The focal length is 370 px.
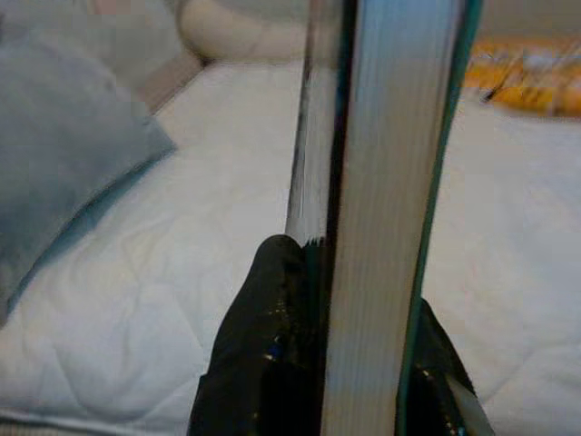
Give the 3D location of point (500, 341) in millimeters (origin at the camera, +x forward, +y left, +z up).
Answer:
(331, -187, -114)

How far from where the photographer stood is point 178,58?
0.994m

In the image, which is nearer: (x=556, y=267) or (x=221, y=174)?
(x=556, y=267)

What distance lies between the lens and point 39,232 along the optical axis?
15.41 inches

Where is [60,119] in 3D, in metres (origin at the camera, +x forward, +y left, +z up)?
(0.441, 0.279, 0.114)

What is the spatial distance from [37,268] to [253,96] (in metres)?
0.649

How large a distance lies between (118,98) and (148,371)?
0.394 metres

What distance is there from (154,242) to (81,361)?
0.148 metres

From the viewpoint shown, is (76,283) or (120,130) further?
(120,130)

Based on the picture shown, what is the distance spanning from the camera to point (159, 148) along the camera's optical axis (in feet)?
1.984

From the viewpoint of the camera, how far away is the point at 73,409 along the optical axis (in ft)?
1.068

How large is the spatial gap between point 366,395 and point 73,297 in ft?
1.301

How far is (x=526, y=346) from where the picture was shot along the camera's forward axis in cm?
32.8

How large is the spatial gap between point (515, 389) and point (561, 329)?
0.075 meters

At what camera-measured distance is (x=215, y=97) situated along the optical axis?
92.1 centimetres

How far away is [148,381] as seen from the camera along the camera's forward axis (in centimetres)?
32.7

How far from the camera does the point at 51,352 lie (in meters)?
0.337

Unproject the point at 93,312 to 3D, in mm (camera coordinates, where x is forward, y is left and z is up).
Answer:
(360, 194, -96)

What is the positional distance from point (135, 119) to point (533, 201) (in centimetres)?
57.9

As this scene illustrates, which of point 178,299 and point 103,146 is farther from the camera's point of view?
point 103,146

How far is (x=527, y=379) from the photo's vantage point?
0.317m
